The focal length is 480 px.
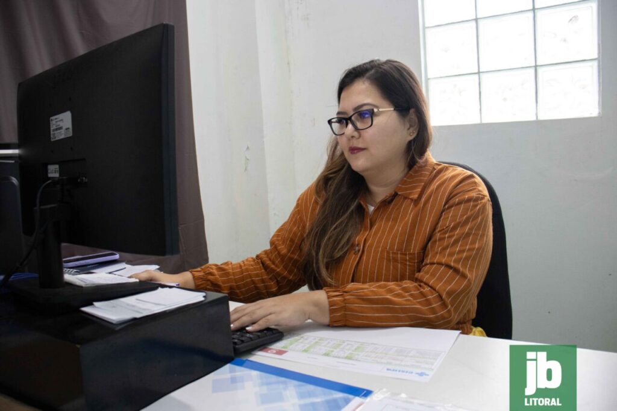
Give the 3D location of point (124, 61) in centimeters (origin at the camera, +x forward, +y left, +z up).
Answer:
(71, 28, 22)

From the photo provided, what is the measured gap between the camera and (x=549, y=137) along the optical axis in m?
2.10

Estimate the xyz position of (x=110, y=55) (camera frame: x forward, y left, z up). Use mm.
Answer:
(748, 311, 236)

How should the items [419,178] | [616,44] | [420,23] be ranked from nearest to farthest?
[419,178]
[616,44]
[420,23]

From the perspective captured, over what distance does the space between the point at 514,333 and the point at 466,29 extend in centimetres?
149

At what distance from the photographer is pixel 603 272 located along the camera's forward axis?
205 cm

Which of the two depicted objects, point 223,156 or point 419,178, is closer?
point 419,178

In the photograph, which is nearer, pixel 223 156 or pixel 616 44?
pixel 616 44

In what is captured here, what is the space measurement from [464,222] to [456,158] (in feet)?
4.06

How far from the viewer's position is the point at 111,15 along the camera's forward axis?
6.47 ft

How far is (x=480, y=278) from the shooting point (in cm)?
115

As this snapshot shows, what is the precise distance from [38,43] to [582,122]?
2.18 metres

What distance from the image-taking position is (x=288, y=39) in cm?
276

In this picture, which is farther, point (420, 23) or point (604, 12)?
point (420, 23)

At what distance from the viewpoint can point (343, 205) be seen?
145cm

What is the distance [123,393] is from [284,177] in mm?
2142

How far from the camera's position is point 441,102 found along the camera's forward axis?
8.01 ft

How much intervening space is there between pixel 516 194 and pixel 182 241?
158cm

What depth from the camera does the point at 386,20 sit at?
242 cm

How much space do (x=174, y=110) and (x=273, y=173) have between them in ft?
6.68

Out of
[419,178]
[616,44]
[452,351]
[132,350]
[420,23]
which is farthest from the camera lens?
[420,23]

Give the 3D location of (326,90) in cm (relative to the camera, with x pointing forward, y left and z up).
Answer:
(266, -10, 64)

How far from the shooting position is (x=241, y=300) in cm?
142
